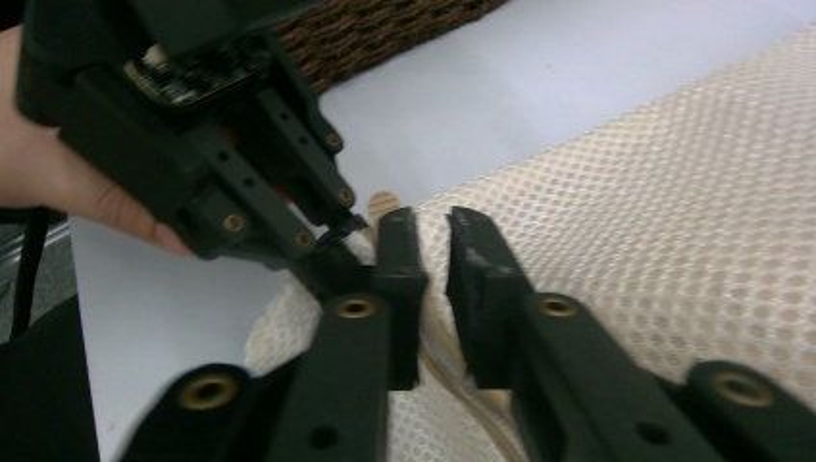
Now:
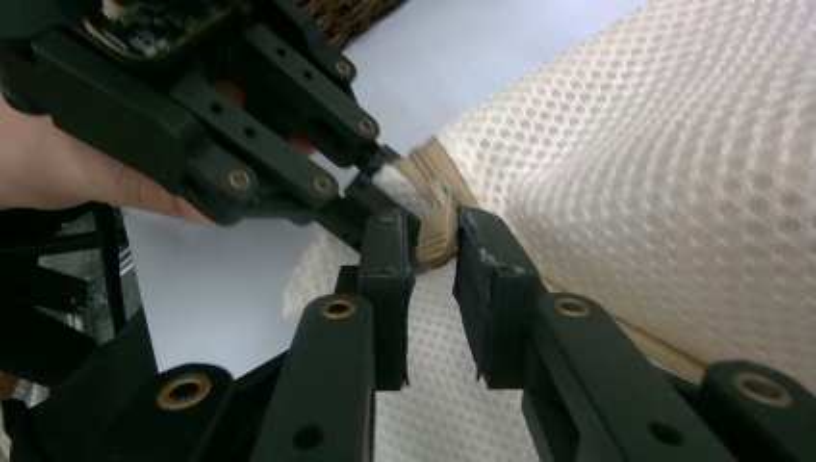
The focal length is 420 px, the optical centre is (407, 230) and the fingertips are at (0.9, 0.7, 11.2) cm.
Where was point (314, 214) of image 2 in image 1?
[288, 262]
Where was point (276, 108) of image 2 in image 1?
[266, 159]
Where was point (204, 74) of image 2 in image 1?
[215, 122]
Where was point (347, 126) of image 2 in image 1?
[328, 191]
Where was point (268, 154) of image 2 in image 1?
[262, 205]
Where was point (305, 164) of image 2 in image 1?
[291, 221]
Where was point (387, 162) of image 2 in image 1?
[357, 229]
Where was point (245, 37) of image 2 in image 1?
[256, 97]
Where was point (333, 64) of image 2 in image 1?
[326, 136]
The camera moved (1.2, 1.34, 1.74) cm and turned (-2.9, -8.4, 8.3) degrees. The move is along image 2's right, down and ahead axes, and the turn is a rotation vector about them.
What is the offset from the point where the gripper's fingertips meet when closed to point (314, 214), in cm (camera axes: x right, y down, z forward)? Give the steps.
Same point in image 1: (288, 262)
Lens distortion: small
With the camera's turn undone = (288, 262) rotated by (2.9, 8.4, -8.3) degrees = (356, 252)
Shift in x = 356 - 314 = 42 px
Pixels from centre = 356 - 407 = -51 px
Depth = (focal length * move right - pixels from centre * move ahead) / shift = (420 * 1.2 - (-51) * 1.74) / 42 = (504 - (-88.74)) / 42 = 592.74 / 42 = 14.1 cm
Right of the camera = (x - centre x) * depth / focal length = (314 - 407) * 14.1 / 420 = -3.1 cm
Down from the camera = (y - centre y) * depth / focal length = (214 - 230) * 14.1 / 420 = -0.5 cm
Offset = (right, down, depth) - fingertips = (-3.1, -0.5, 14.1) - (0.9, 0.7, 11.2) = (-4.0, -1.2, 2.9) cm
Would closing now pinch that exact spot? no
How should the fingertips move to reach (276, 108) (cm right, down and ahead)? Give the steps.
Same point in image 1: (266, 159)
Lens distortion: small
With the camera's turn undone = (266, 159) rotated by (2.9, 8.4, -8.3) degrees = (321, 156)
Shift in y = 156 - 108 = 48 px
Pixels from centre = 156 - 230 = -74 px
Depth = (focal length * move down - pixels from centre * move ahead) / shift = (420 * 1.34 - (-74) * 1.74) / 48 = (562.8 - (-128.76)) / 48 = 691.56 / 48 = 14.4 cm
Right of the camera = (x - centre x) * depth / focal length = (276 - 407) * 14.4 / 420 = -4.5 cm
Down from the camera = (y - centre y) * depth / focal length = (108 - 230) * 14.4 / 420 = -4.2 cm
Offset = (right, down, depth) - fingertips = (-4.5, -4.2, 14.4) - (0.9, 0.7, 11.2) = (-5.4, -4.9, 3.2) cm
Would closing now pinch that exact spot? no
